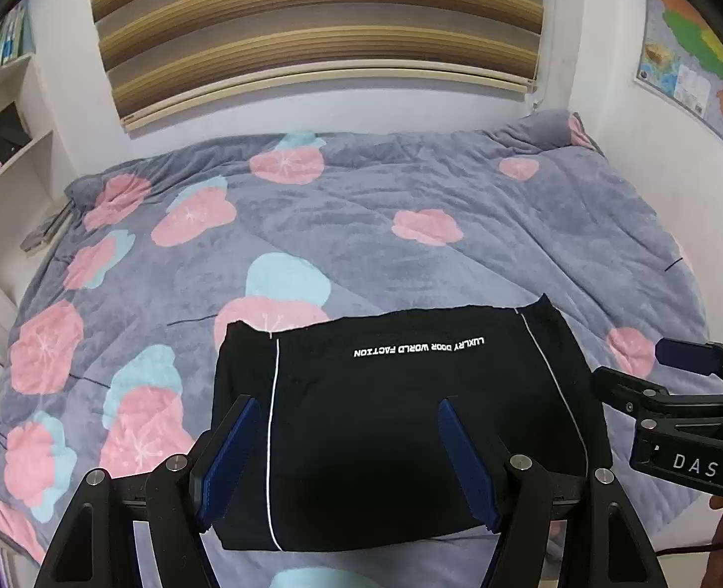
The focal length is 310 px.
Q: distance from camera to the spot at pixel (444, 116)?
A: About 99.2 centimetres
Q: Check whether the distance from the camera to the spot at pixel (418, 439) is below 17 centimetres. Return a boolean.
A: False
Q: When you look at this picture and think about how far things are from the camera, which would you say is nearer, the spot at pixel (171, 437) or the spot at pixel (581, 262)?
A: The spot at pixel (171, 437)
Q: What is the distance between the camera and the spot at pixel (424, 333)?
A: About 48.5 centimetres
